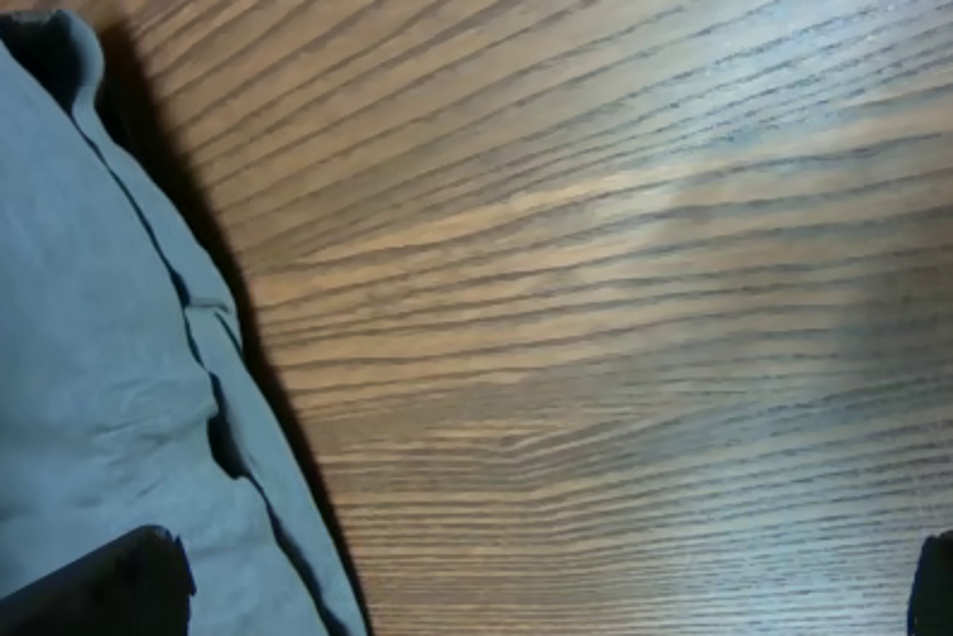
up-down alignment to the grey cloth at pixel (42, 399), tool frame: 93 mm down.
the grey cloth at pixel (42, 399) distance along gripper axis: 180 mm.
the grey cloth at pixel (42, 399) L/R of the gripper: Left.
